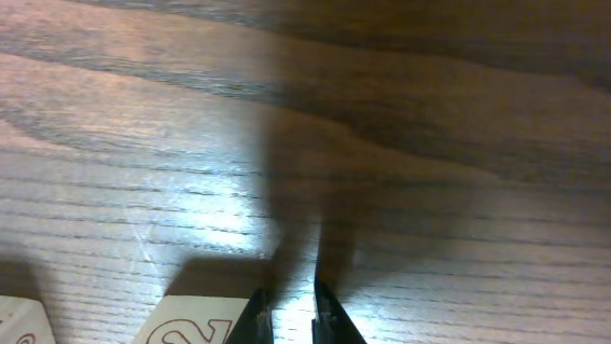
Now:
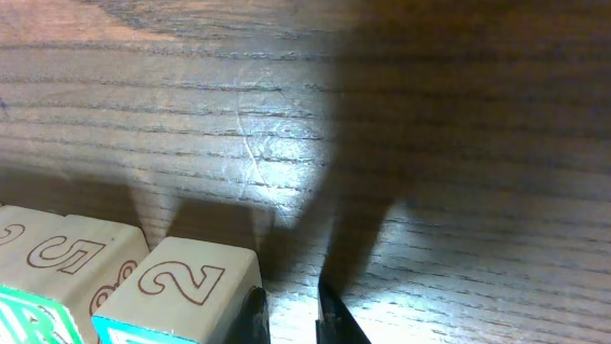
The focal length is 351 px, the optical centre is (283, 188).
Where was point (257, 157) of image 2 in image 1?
[143, 240]
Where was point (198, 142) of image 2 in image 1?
[94, 228]
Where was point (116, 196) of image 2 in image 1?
[17, 273]
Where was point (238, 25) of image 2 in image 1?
[123, 143]
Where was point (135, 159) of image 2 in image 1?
[36, 240]
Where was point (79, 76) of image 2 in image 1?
out of view
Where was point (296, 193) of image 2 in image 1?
[177, 268]
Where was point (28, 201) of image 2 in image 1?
out of view
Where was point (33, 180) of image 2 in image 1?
out of view
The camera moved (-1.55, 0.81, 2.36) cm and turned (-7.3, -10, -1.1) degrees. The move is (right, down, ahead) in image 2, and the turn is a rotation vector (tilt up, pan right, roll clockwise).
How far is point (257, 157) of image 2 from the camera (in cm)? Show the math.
Same point in image 1: (143, 240)
Lens distortion: small
Without the rotation = (143, 240) rotated by (7.3, 10, 1.1) degrees = (211, 191)
Parallax in x = 211 - 257 = -46 px
Pixels from centre = 211 - 283 = -72 px
Depth = (focal length × move right - pixels from centre × move ahead) / parallax = (351 × (-1.55) - (-72) × 2.36) / (-46) = (-544.05 - (-169.92)) / (-46) = -374.13 / (-46) = 8.1 cm
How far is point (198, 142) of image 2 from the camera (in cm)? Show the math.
Same point in image 1: (94, 228)
Lens distortion: small
Without the rotation = (94, 228) rotated by (7.3, 10, 1.1) degrees = (167, 179)
Parallax in y = 179 - 142 = 37 px
Pixels from centre = 179 - 188 = -9 px
Depth = (focal length × move down - pixels from centre × move ahead) / parallax = (351 × 0.81 - (-9) × 2.36) / 37 = (284.31 - (-21.24)) / 37 = 305.55 / 37 = 8.3 cm
